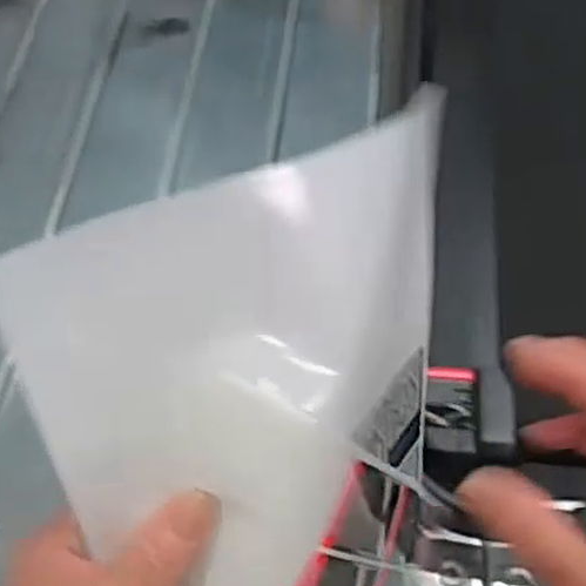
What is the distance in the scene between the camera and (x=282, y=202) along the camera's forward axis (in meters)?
0.273

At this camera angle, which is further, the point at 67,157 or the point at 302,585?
the point at 67,157

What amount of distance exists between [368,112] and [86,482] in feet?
2.455

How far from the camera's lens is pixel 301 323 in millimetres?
289

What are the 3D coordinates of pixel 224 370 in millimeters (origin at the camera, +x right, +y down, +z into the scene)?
(-22, 26, 288)

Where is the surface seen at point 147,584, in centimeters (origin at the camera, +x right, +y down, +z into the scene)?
(-4.9, 9.7, 28.6)

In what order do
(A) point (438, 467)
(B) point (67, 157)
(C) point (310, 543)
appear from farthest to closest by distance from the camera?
(B) point (67, 157), (A) point (438, 467), (C) point (310, 543)

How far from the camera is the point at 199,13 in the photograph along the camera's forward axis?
3.553 feet

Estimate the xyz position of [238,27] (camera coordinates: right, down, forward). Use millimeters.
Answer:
(-64, -309, 1062)

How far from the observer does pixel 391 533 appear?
0.372 metres

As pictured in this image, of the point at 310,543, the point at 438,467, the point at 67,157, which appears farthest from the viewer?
the point at 67,157

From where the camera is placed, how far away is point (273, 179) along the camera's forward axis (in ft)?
0.885

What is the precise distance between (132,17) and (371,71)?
0.994 ft

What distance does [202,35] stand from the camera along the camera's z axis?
1056mm

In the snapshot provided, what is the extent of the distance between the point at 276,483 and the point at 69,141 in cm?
73.4

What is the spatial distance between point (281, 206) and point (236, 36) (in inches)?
32.40

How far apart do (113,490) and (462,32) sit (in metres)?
0.726

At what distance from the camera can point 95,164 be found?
3.038 feet

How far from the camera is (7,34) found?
3.526ft

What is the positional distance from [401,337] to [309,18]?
0.798 metres

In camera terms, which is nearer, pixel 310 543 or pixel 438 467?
pixel 310 543

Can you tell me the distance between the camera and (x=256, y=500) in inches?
11.93
